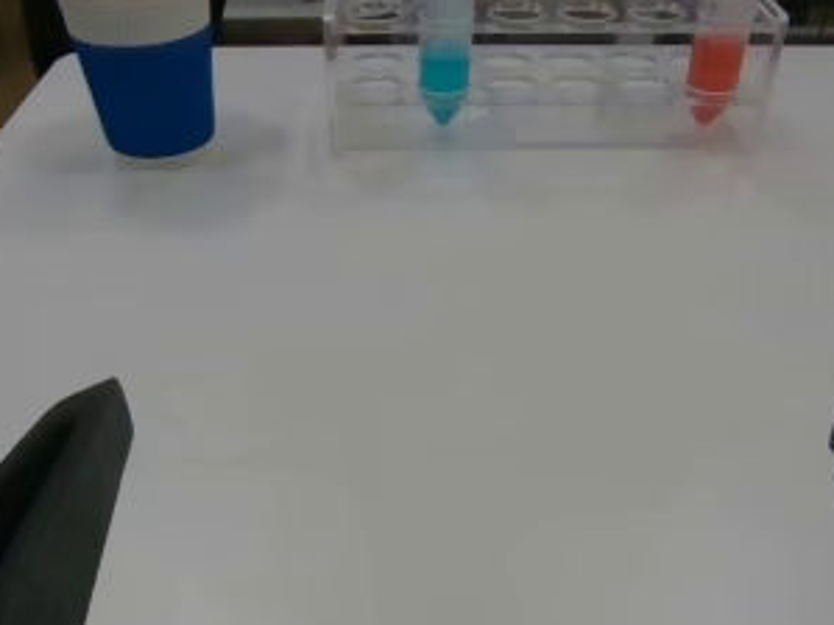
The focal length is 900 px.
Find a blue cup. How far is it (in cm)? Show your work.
Location: (152, 99)
Edges: (78, 57), (209, 54)
Span in pixels = sqrt((209 - 78)^2 + (57 - 54)^2) = 131 px
Physical span: about 6.5 cm
Distance from the camera = focal length * physical span / span in pixels = 900 * 6.5 / 131 = 44.7 cm
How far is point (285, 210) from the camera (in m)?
0.46
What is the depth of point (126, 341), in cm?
37.7
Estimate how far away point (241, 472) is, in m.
0.32
